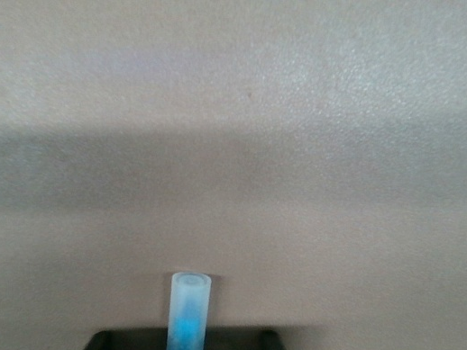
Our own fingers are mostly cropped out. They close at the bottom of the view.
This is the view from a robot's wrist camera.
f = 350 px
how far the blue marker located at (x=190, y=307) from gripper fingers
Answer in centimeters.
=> The blue marker sits 3.9 centimetres from the gripper's fingertips.
